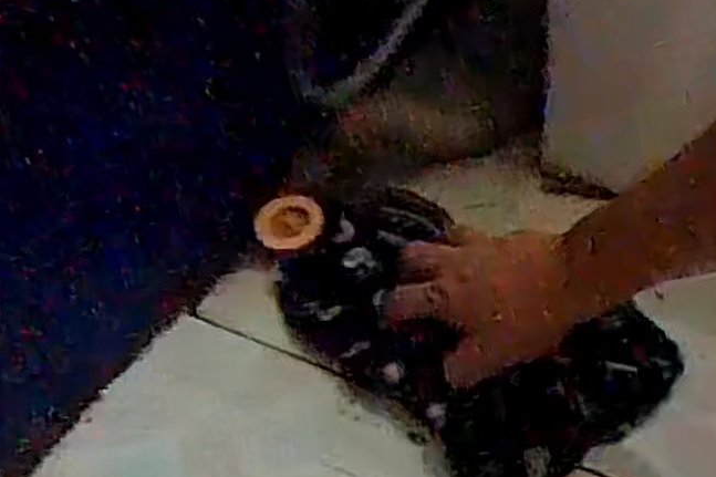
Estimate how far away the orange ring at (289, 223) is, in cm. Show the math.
Opposite edges: (253, 223), (325, 223)
Real span ~ 5.0 cm
Apparent span = 325 - 253 = 72 px
Focal length ~ 840 px
Distance from the camera = focal length * real span / apparent span = 840 * 5.0 / 72 = 58.3 cm
